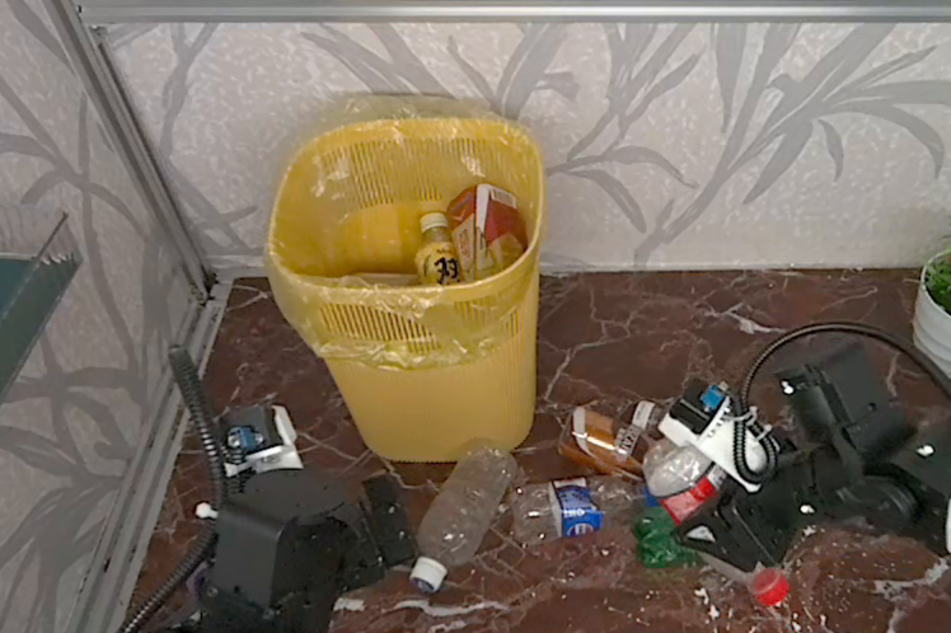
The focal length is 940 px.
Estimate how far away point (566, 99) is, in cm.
107.5
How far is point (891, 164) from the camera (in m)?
1.15
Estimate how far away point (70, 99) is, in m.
0.99
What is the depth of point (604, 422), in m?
1.01
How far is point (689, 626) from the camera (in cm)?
92.8
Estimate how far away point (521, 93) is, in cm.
107.3
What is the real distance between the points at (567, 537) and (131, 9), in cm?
69.6
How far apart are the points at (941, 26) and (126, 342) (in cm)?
99.9
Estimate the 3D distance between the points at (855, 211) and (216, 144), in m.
0.79
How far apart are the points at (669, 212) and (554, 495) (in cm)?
42.5
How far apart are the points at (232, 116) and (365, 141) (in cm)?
23.0
